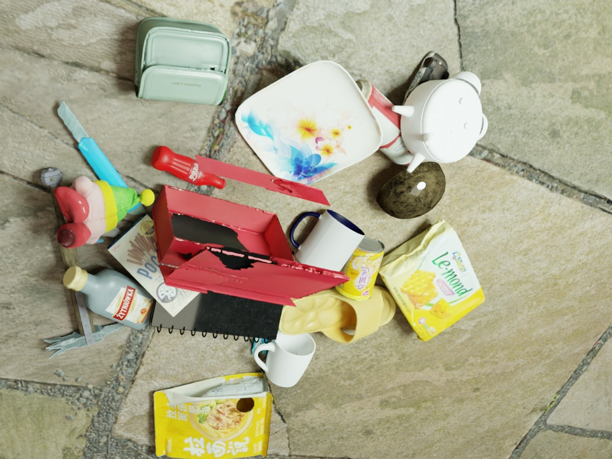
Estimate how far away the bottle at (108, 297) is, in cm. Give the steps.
Edge pixels: (64, 274), (150, 311)
True span ≈ 14.7 cm
Apparent span = √((150 - 64)² + (311 - 274)²) = 94 px
Focal length ≈ 580 px
Distance = focal length · true span / apparent span = 580 · 14.7 / 94 = 90.7 cm
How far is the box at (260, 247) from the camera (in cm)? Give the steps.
Edge pixels: (154, 229), (347, 279)
True span ≈ 28.2 cm
Apparent span = √((347 - 154)² + (279 - 229)²) = 199 px
Distance = focal length · true span / apparent span = 580 · 28.2 / 199 = 82.2 cm
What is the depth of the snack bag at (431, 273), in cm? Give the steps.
Edge pixels: (409, 239), (459, 319)
True span ≈ 18.3 cm
Apparent span = √((459 - 409)² + (319 - 239)²) = 94 px
Distance = focal length · true span / apparent span = 580 · 18.3 / 94 = 112.9 cm
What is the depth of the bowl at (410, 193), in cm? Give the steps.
Edge pixels: (379, 190), (445, 190)
True span ≈ 11.2 cm
Apparent span = 445 - 379 = 66 px
Distance = focal length · true span / apparent span = 580 · 11.2 / 66 = 98.4 cm
